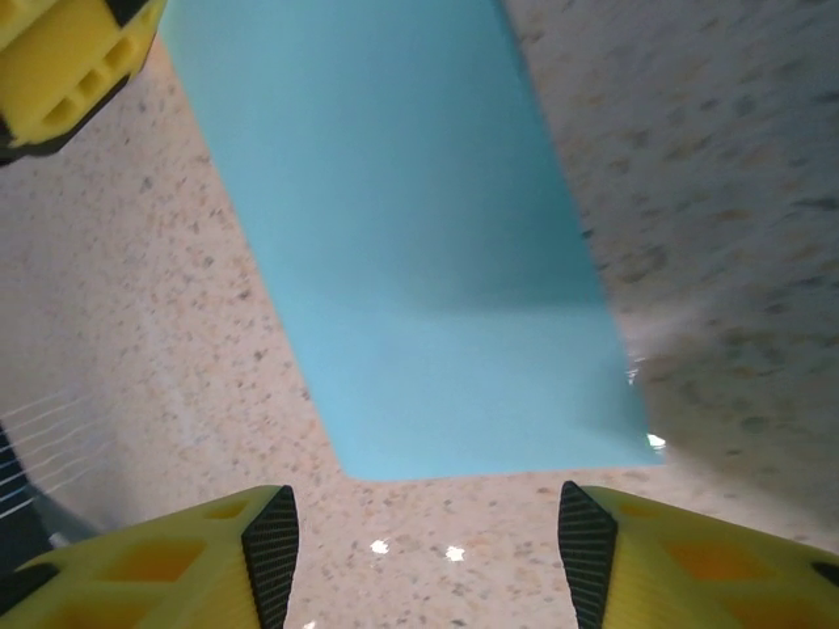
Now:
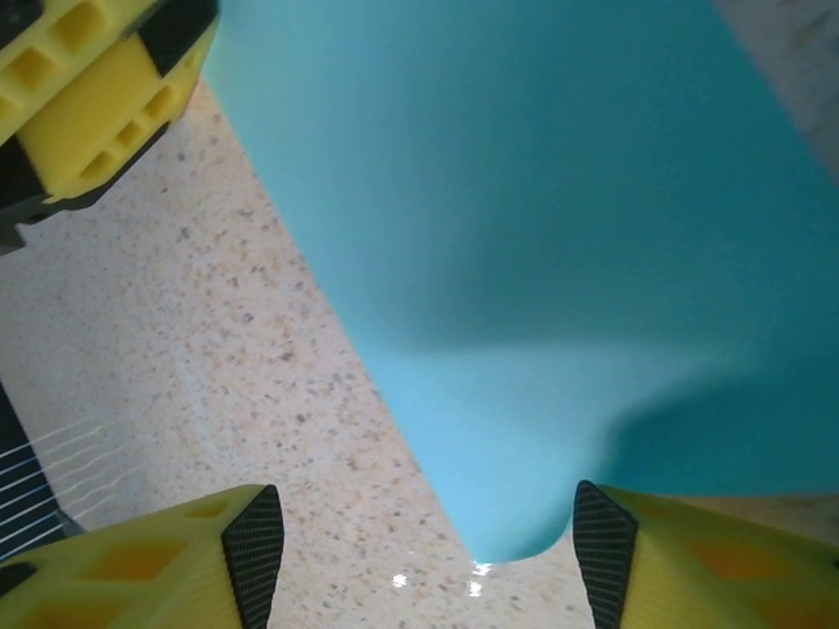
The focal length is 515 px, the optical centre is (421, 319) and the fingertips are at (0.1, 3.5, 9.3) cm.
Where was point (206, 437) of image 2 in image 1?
[172, 386]
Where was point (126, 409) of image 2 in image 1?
[95, 368]
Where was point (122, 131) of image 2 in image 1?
[84, 79]
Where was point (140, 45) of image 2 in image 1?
out of view
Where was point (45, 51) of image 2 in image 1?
out of view
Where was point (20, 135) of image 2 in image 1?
out of view
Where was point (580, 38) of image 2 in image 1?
out of view
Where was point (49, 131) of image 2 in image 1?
[12, 73]
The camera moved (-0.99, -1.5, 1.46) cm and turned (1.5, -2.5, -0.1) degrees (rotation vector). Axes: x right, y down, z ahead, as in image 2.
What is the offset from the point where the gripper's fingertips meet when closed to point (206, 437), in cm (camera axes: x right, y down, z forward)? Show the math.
Match in image 1: (172, 386)
Lens distortion: small
Corrected for the turn = (172, 386) rotated by (-1.5, 2.5, 0.1) degrees = (198, 398)
Parallax in y = 398 - 437 = -39 px
Pixels from centre = 398 - 319 = 79 px
Depth = (focal length * move down - pixels from centre * move ahead) / parallax = (515 * (-1.5) - 79 * 1.46) / (-39) = (-772.5 - 115.34) / (-39) = -887.84 / (-39) = 22.8 cm
Right of the camera = (x - centre x) * depth / focal length = (206 - 421) * 22.8 / 515 = -9.5 cm
Down from the camera = (y - centre y) * depth / focal length = (437 - 319) * 22.8 / 515 = 5.2 cm
Offset = (right, down, depth) - fingertips = (-9.5, 5.2, 22.8) - (0.1, 3.5, 9.3) = (-9.6, 1.7, 13.5) cm
Would closing now pinch that exact spot? no
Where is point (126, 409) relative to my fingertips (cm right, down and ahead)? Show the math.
Match in image 1: (95, 368)
Lens distortion: small
Corrected for the turn = (95, 368) rotated by (-1.5, 2.5, 0.1) degrees = (125, 380)
Parallax in y = 380 - 409 = -29 px
Pixels from centre = 380 - 319 = 61 px
Depth = (focal length * move down - pixels from centre * move ahead) / parallax = (515 * (-1.5) - 61 * 1.46) / (-29) = (-772.5 - 89.06) / (-29) = -861.56 / (-29) = 29.7 cm
Right of the camera ≈ -17.2 cm
Down from the camera ≈ 5.2 cm
Offset = (right, down, depth) - fingertips = (-17.2, 5.2, 29.7) - (0.1, 3.5, 9.3) = (-17.3, 1.7, 20.4) cm
Would closing now pinch that exact spot? no
